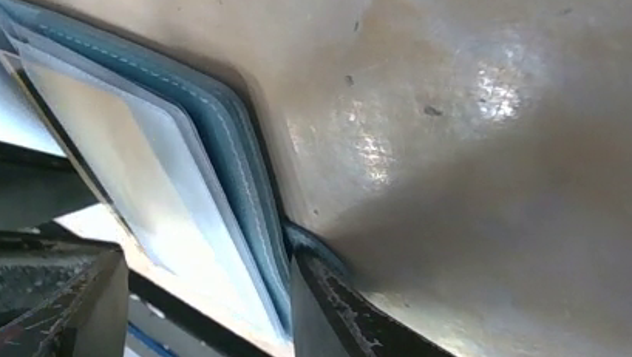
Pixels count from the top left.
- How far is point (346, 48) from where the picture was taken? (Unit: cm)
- Around 9.0 centimetres.
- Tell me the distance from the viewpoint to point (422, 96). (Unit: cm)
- Around 8.8 centimetres.
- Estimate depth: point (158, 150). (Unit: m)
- Around 0.135 metres.
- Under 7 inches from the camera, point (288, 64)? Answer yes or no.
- Yes.
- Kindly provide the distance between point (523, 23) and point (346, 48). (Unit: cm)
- Around 2.6 centimetres.
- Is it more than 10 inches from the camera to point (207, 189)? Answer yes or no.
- No.
